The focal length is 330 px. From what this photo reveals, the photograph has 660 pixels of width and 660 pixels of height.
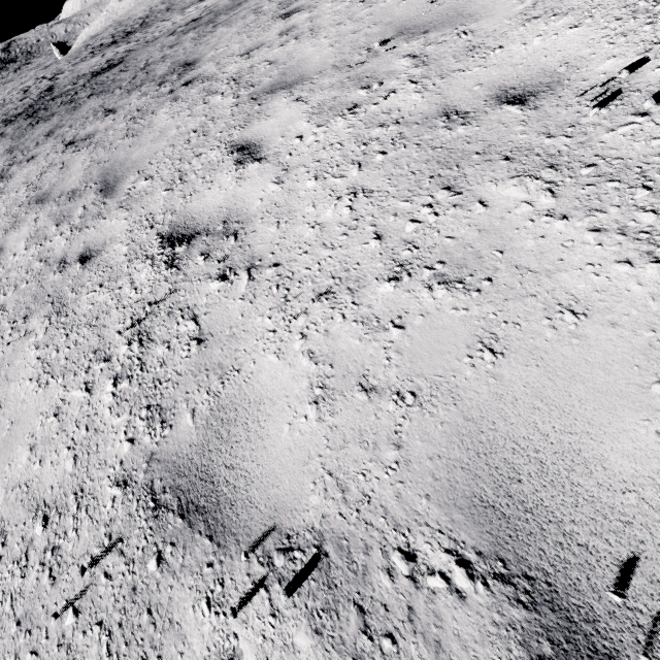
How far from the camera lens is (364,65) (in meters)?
3.09

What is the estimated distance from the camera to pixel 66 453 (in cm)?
224

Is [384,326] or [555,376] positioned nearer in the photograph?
[555,376]

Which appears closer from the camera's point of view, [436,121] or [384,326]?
[384,326]

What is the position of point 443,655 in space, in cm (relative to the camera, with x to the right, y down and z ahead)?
(38, 108, 110)

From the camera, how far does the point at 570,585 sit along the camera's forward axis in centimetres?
106

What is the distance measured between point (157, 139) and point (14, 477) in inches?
169

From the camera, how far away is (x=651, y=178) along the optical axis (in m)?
1.58

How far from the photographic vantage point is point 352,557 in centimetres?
133

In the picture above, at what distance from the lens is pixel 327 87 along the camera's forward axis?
316 cm

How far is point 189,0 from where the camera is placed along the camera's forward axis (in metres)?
28.4

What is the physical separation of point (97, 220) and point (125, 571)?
3.73 meters

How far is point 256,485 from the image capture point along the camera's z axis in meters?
1.62

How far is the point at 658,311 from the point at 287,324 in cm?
172

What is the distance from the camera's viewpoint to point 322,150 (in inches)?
106

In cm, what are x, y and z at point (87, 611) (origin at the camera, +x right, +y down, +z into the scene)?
(-122, 141, 166)

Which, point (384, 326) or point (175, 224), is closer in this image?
point (384, 326)

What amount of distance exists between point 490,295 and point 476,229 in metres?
0.43

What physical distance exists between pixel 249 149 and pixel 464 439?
3.16 meters

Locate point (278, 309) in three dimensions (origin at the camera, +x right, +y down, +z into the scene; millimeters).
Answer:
(-323, -127, 2090)

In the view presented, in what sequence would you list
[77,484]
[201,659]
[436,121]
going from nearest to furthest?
[201,659] < [77,484] < [436,121]

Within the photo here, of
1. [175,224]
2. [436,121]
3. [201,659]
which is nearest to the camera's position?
[201,659]

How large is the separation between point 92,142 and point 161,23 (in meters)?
25.8
